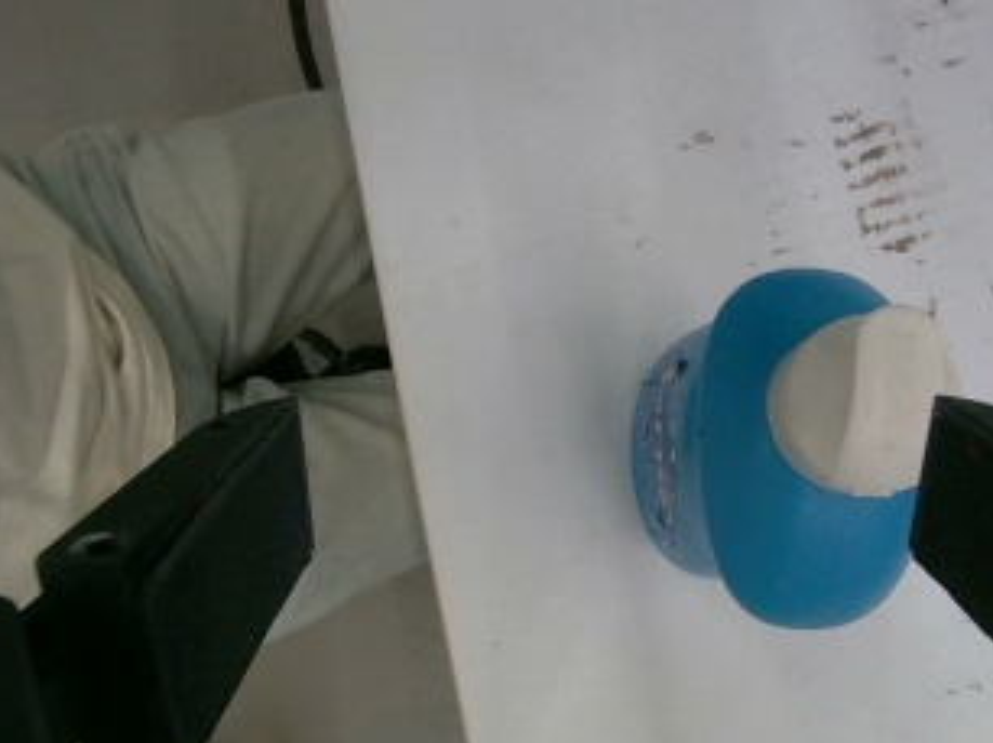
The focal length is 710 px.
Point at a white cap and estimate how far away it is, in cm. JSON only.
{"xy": [855, 397], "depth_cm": 12.0}
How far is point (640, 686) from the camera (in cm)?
30.9
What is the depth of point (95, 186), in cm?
45.2
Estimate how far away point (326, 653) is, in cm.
92.9
